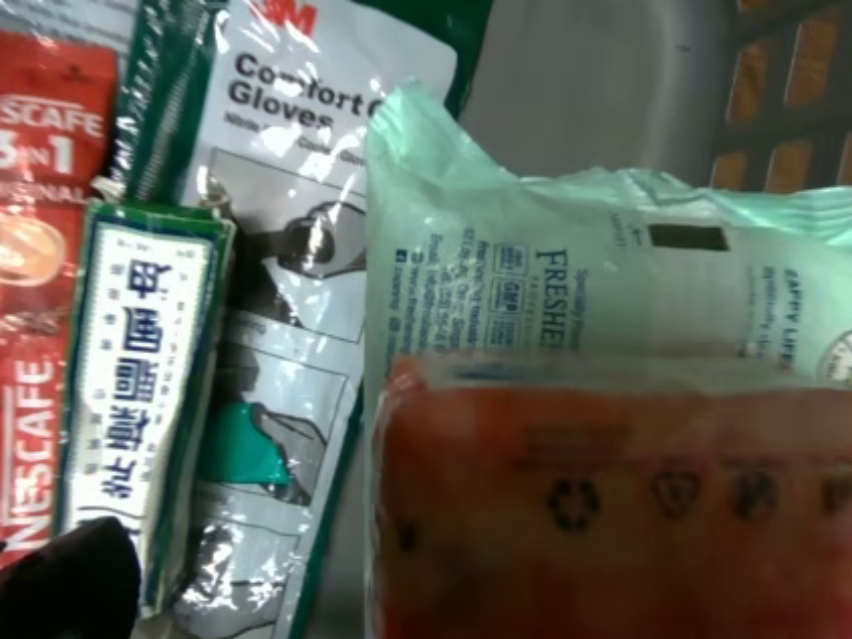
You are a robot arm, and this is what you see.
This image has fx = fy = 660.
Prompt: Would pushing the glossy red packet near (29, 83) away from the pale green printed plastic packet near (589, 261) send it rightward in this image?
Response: no

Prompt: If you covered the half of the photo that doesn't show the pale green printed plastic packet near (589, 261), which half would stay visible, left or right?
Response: right

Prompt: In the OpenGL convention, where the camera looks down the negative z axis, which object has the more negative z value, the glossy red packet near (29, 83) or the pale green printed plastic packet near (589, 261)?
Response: the glossy red packet

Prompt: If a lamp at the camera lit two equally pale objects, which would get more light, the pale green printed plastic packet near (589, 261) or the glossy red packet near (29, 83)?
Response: the pale green printed plastic packet

